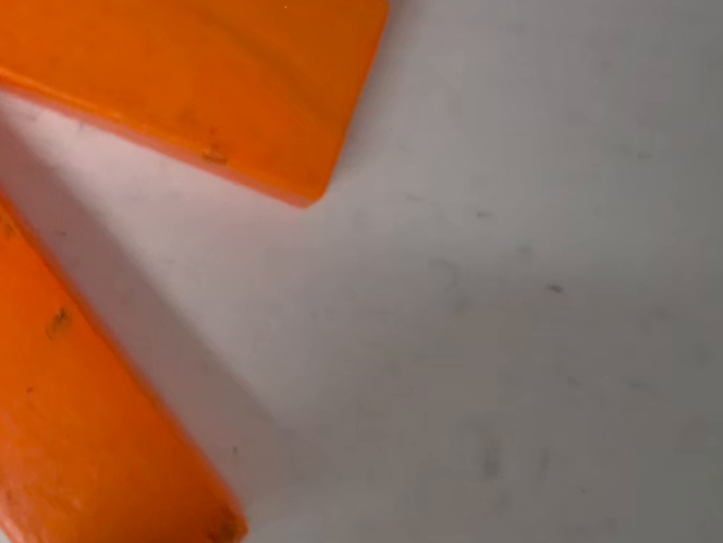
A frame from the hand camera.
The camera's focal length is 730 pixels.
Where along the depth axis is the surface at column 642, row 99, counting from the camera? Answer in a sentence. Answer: The distance between the camera and the surface at column 642, row 99 comes out to 5.4 in.
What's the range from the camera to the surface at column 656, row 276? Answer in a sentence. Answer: The scene depth at the surface at column 656, row 276 is 5.4 in.
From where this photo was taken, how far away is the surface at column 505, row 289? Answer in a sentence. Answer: The distance between the lens and the surface at column 505, row 289 is 5.1 in.
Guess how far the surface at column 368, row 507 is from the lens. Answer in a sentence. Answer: The z-distance from the camera to the surface at column 368, row 507 is 4.9 in.
